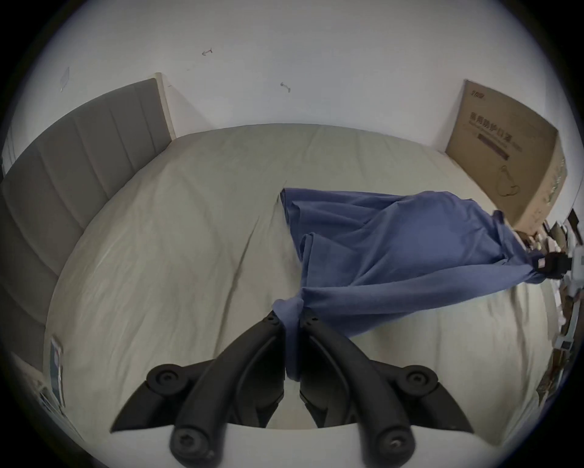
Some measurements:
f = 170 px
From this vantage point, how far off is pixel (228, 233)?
0.240 m.
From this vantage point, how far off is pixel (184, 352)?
0.133 m.
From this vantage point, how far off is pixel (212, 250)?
0.220 m.
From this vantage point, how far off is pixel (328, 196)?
0.260 m.
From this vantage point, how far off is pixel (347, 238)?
0.208 m.
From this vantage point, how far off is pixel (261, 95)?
0.581 m.
